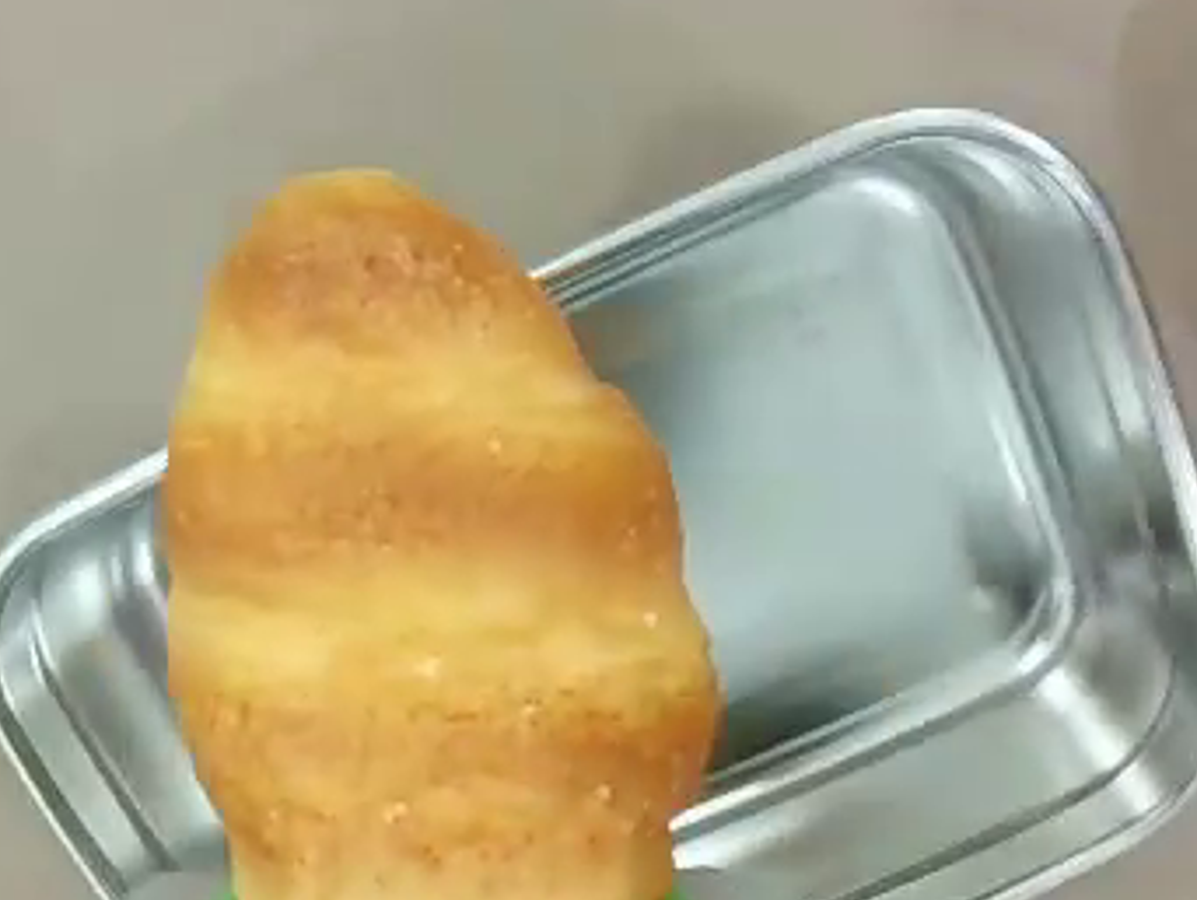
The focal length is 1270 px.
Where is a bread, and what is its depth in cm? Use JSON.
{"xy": [432, 632], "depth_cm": 9.4}
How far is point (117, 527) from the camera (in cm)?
19.1
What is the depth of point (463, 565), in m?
0.095
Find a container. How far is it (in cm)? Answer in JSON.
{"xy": [904, 527], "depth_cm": 22.7}
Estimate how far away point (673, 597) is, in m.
0.102
